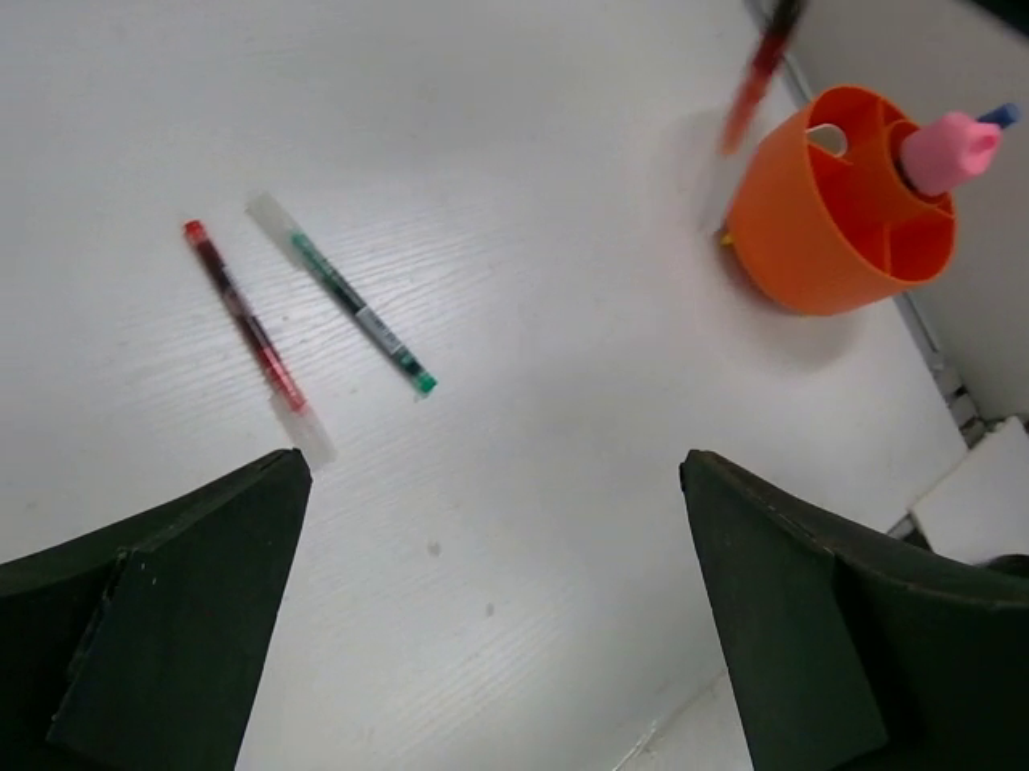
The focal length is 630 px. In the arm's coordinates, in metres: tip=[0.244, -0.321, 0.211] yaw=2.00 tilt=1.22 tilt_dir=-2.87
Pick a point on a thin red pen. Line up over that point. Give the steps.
Thin red pen: at (259, 344)
Where the gripper would land: (352, 528)
Error right in the picture ≈ -0.055 m
Error up in the picture ≈ 0.090 m
Picture right, in the arm's axes = (cos(yaw), sin(yaw)) = (cos(2.00), sin(2.00)) = (-0.416, 0.909)
Picture up, in the arm's axes = (-sin(yaw), cos(yaw)) = (-0.909, -0.416)
Move = error right · picture right + error up · picture up = -0.055 · (-0.416, 0.909) + 0.090 · (-0.909, -0.416) = (-0.059, -0.087) m
New position = tip + move = (0.244, -0.321) + (-0.059, -0.087) = (0.185, -0.408) m
Distance to move = √((-0.059)² + (-0.087)²) = 0.105 m
Already lined up (within 0.02 m)? 0.105 ≥ 0.02, so no
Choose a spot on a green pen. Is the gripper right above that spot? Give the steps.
Green pen: at (269, 216)
Where the gripper would land: (352, 528)
Error right in the picture ≈ -0.059 m
Error up in the picture ≈ 0.164 m
Picture right, in the arm's axes = (cos(yaw), sin(yaw)) = (cos(2.00), sin(2.00)) = (-0.416, 0.909)
Picture up, in the arm's axes = (-sin(yaw), cos(yaw)) = (-0.909, -0.416)
Move = error right · picture right + error up · picture up = -0.059 · (-0.416, 0.909) + 0.164 · (-0.909, -0.416) = (-0.125, -0.122) m
New position = tip + move = (0.244, -0.321) + (-0.125, -0.122) = (0.119, -0.443) m
Distance to move = √((-0.125)² + (-0.122)²) = 0.175 m
Lined up (within 0.02 m)? 0.175 ≥ 0.02, so no
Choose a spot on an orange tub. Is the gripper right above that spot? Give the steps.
Orange tub: at (830, 232)
Where the gripper would land: (352, 528)
Error right in the picture ≈ 0.264 m
Error up in the picture ≈ 0.184 m
Picture right, in the arm's axes = (cos(yaw), sin(yaw)) = (cos(2.00), sin(2.00)) = (-0.416, 0.909)
Picture up, in the arm's axes = (-sin(yaw), cos(yaw)) = (-0.909, -0.416)
Move = error right · picture right + error up · picture up = 0.264 · (-0.416, 0.909) + 0.184 · (-0.909, -0.416) = (-0.277, 0.163) m
New position = tip + move = (0.244, -0.321) + (-0.277, 0.163) = (-0.033, -0.158) m
Distance to move = √((-0.277)² + 0.163²) = 0.321 m
Lined up (within 0.02 m)? 0.321 ≥ 0.02, so no
